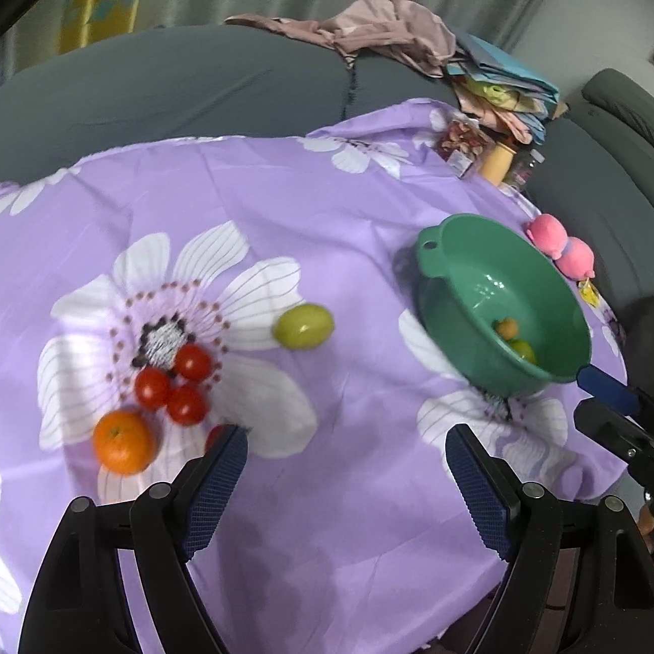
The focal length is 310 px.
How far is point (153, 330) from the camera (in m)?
0.192
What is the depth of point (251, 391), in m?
0.215
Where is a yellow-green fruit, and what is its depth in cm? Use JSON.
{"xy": [307, 325], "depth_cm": 22.5}
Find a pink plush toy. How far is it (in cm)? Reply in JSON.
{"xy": [547, 235], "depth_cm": 50.7}
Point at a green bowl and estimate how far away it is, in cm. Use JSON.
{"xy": [483, 275], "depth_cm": 35.2}
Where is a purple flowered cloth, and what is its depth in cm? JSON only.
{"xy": [346, 544], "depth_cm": 16.8}
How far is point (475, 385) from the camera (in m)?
0.260
